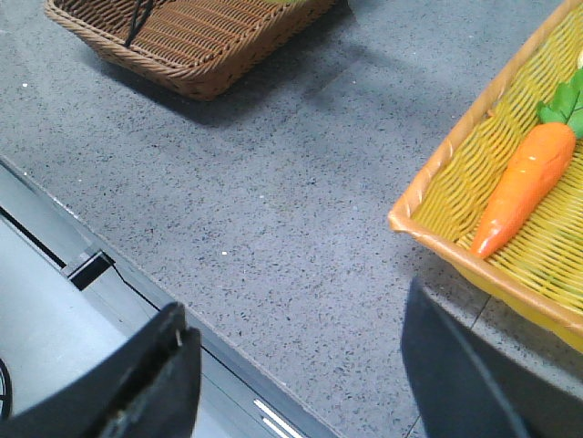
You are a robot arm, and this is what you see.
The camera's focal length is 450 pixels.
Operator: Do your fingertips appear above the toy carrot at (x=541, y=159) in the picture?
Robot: No
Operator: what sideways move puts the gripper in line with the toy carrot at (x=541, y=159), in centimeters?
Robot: 18.5 centimetres to the right
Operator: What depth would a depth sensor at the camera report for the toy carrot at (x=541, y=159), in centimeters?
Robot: Approx. 33.9 centimetres
